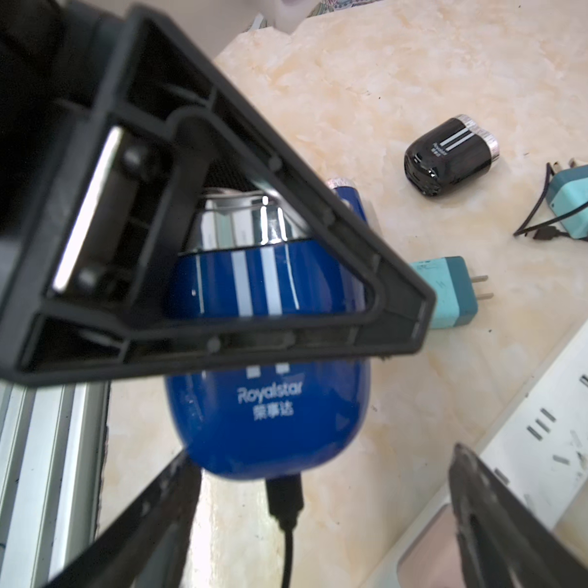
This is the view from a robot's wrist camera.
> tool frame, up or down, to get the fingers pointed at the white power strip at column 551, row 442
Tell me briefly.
The gripper should go down.
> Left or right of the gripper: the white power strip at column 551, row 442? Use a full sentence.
To line up with the white power strip at column 551, row 442, the gripper must shift right.
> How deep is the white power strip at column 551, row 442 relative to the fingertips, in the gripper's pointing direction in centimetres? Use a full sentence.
Along where the gripper points, the separation between its tips and the white power strip at column 551, row 442 is 5.8 centimetres.
